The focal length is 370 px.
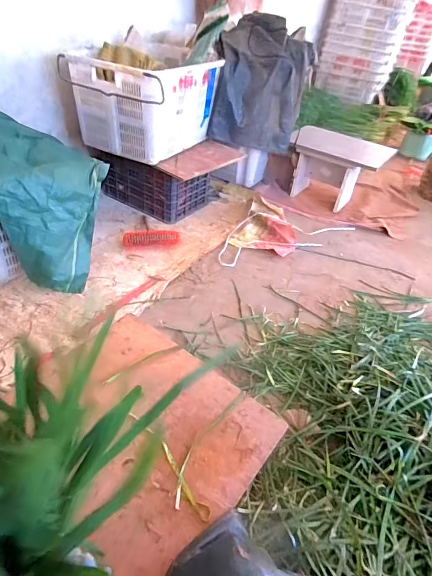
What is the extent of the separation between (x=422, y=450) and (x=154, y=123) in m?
1.310

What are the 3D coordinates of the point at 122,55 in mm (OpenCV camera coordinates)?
(-371, -923, 1471)

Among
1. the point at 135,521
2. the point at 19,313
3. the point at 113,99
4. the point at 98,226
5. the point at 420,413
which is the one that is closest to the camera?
the point at 135,521

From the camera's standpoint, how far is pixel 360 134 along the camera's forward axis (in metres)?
2.346

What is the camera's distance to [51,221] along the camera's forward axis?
115.6 centimetres

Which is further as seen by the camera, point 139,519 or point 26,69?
point 26,69

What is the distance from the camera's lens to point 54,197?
114.3 cm

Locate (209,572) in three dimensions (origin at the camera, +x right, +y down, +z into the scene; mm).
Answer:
(-7, 316, 412)

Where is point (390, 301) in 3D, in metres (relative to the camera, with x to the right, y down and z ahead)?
(0.651, 0.049, 1.384)

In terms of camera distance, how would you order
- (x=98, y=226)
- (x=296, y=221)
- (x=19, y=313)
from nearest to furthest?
(x=19, y=313)
(x=98, y=226)
(x=296, y=221)

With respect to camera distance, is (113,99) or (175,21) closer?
(113,99)

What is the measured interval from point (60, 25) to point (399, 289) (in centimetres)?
166.4

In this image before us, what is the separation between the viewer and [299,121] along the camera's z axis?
250.5cm

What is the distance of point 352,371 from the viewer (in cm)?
104.1

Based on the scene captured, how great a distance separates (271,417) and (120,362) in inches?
11.27

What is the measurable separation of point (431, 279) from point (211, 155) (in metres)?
1.043

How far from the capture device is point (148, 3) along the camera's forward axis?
1.649 m

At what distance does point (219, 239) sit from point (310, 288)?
0.435 metres

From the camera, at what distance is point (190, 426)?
0.607m

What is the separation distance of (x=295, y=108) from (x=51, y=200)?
1153 millimetres

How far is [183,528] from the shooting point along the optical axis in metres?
0.496

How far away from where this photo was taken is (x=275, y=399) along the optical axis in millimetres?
1008

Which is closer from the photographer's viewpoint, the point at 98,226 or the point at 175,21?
the point at 98,226
